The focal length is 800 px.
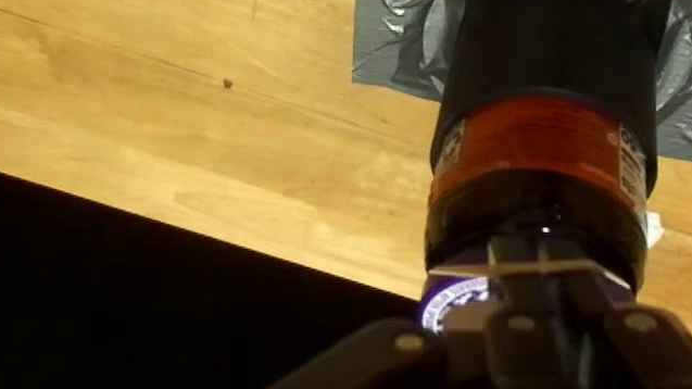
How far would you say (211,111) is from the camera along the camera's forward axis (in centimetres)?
40.9

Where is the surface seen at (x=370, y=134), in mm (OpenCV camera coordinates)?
(13, -30, 396)

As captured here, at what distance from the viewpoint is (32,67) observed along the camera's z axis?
413 mm

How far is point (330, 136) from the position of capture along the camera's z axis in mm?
404

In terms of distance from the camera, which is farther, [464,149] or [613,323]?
[464,149]

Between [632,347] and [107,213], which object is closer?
[632,347]

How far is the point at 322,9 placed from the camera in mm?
336

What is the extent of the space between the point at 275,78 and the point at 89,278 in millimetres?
298

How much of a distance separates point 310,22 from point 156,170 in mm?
164

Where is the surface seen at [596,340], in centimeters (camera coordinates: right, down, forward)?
(3.9, 2.3, 12.3)

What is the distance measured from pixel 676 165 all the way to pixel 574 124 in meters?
0.153

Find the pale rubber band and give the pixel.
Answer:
(551, 267)

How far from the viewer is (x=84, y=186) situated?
1.626 ft

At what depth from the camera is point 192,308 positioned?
23.75 inches

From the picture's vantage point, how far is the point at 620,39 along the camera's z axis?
268mm

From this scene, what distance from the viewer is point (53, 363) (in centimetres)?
57.5

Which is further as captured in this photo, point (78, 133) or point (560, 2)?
point (78, 133)

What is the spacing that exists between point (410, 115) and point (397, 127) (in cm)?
1.2
